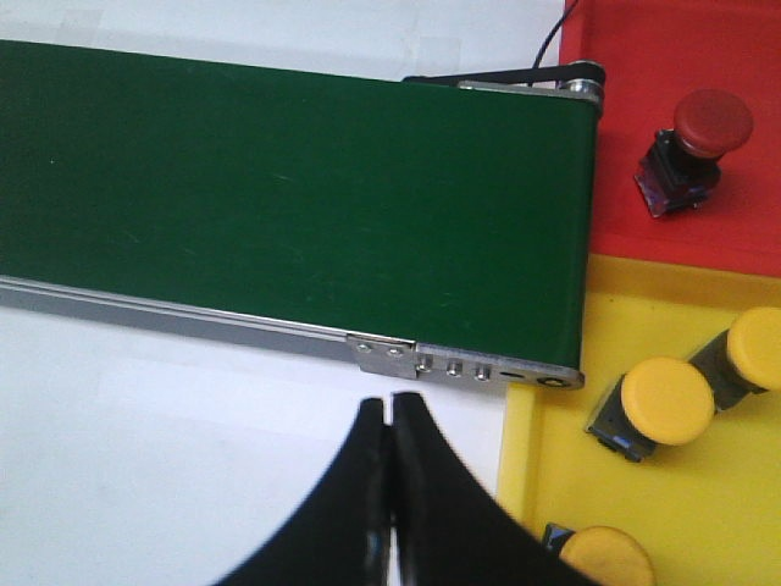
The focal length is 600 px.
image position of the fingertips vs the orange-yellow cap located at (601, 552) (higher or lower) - Higher
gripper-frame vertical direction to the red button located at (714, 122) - Up
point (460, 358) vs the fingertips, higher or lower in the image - Higher
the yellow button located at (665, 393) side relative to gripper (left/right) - Right
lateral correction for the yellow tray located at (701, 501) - Right
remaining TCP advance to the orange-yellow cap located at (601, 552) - 3.6 in
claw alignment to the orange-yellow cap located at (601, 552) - 3.2 in right, then 4.6 in down
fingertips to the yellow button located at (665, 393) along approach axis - 5.2 in
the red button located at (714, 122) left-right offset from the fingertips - 6.4 in right
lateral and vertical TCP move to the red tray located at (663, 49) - 7.3 in right, then 2.8 in up
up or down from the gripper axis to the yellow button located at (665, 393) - Down
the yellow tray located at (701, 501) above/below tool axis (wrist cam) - 5.8 in down
